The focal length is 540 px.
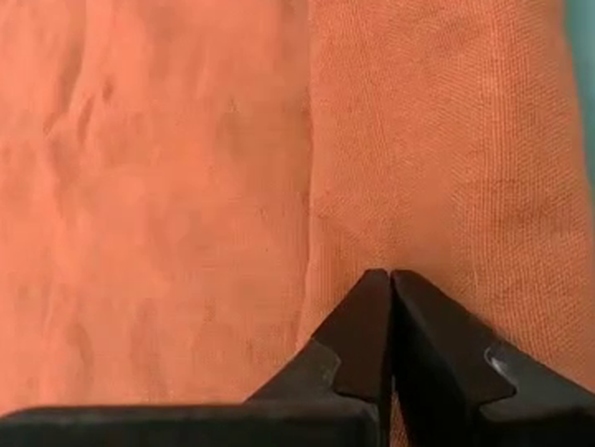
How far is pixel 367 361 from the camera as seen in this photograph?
0.068 m

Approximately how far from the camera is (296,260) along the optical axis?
12.9cm

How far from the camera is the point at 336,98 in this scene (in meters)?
0.125

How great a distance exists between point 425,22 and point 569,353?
0.245ft

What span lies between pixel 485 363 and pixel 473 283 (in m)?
0.043

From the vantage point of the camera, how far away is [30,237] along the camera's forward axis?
18.2cm

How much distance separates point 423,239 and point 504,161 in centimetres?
2.4

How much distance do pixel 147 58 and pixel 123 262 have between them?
6.1cm

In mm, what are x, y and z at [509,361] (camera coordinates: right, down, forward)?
(27, 18, 67)

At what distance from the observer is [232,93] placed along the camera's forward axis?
0.476 ft

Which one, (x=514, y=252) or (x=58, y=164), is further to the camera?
(x=58, y=164)

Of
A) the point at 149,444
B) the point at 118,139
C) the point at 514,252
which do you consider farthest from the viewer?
the point at 118,139

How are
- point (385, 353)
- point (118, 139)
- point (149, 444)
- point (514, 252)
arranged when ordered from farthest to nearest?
point (118, 139) > point (514, 252) > point (385, 353) > point (149, 444)

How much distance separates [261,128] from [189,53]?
1.47 inches

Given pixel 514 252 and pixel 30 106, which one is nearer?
pixel 514 252

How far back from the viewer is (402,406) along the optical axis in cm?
9.3

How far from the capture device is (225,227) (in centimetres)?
14.0

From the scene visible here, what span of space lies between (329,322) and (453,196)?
0.045 m

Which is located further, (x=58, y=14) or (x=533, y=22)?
(x=58, y=14)

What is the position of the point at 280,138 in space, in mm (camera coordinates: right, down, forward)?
(-4, -22, 136)

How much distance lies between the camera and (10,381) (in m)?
0.181

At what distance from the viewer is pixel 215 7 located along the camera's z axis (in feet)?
0.509

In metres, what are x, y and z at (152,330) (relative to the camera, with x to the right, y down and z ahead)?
(-0.039, 0.029, 0.150)
